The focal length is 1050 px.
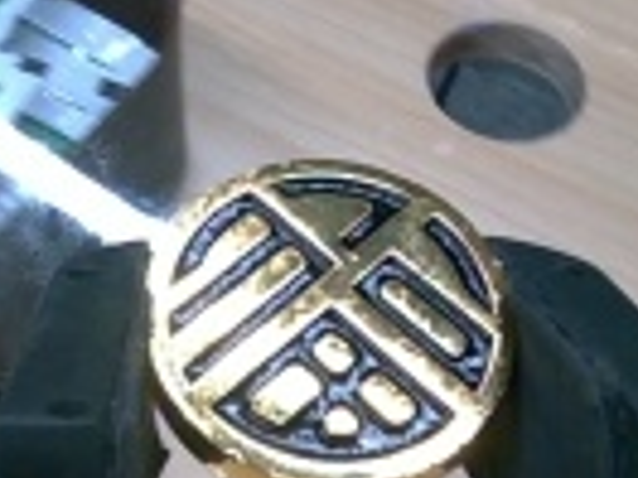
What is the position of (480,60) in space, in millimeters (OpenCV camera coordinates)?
(52, -59, 353)

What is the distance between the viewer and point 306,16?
348mm

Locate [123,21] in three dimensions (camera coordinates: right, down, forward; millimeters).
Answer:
(-55, -61, 289)

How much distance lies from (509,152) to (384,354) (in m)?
0.24

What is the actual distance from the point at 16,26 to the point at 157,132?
48 mm

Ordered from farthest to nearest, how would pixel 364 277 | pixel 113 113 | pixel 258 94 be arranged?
pixel 258 94 > pixel 113 113 > pixel 364 277

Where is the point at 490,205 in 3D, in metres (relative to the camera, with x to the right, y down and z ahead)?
(0.049, -0.010, 0.313)

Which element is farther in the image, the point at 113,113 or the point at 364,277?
the point at 113,113

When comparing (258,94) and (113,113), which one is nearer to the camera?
(113,113)

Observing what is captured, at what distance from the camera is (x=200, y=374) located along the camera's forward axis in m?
0.09

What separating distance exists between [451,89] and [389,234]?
0.25 meters

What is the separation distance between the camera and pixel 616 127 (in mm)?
332

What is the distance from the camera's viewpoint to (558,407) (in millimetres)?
83

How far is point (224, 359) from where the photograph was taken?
9.0 centimetres

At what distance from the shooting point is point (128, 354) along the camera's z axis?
0.08m

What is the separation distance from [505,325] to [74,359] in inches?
1.46

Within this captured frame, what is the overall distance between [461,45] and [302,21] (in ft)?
0.17

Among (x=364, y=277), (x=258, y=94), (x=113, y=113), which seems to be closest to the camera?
(x=364, y=277)

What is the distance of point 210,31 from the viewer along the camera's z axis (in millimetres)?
342

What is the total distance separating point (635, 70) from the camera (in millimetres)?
345

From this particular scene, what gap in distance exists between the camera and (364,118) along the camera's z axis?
326mm
